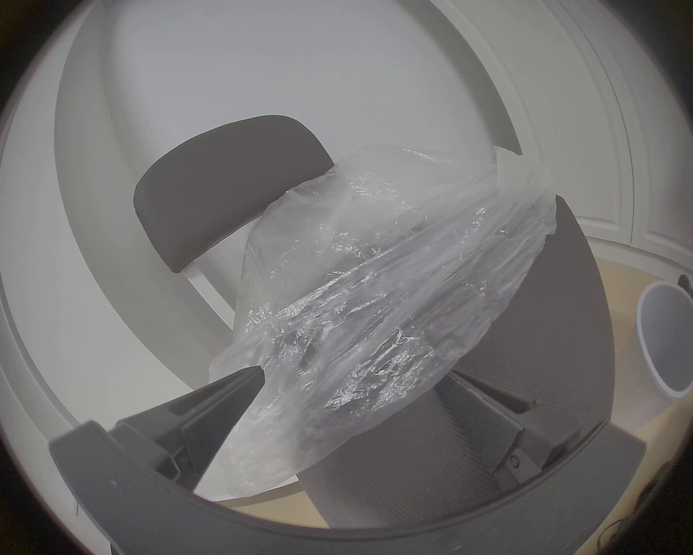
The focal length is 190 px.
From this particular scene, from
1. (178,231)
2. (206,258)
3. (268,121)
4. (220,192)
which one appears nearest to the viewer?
(178,231)

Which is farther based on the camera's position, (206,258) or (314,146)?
(206,258)

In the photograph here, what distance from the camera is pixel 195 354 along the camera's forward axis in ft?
0.82

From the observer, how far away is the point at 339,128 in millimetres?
429

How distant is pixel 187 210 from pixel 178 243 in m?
0.05

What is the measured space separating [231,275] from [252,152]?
0.30 metres

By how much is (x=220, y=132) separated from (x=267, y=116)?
112 millimetres

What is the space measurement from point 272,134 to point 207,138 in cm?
12.6

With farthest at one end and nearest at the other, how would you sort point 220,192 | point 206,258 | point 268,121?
point 206,258
point 268,121
point 220,192

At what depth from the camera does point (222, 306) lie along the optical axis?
26.8 cm

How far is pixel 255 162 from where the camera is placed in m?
0.28

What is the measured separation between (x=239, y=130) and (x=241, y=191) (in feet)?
0.46

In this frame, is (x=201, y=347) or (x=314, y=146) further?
(x=314, y=146)

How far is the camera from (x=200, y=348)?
0.27 meters

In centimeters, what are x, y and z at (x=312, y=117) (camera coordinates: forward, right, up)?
(39.8, -9.0, 43.0)

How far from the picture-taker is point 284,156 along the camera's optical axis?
310mm

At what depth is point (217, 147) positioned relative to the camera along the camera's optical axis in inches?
9.61

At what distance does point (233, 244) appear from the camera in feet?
1.39

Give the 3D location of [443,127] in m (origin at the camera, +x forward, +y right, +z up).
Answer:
(0.522, 0.360, 0.557)

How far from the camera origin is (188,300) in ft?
1.03

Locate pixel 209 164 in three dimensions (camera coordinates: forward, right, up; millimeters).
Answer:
(238, -228, 191)

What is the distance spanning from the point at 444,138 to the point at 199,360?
3.078ft

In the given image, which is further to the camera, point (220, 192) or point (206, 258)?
point (206, 258)
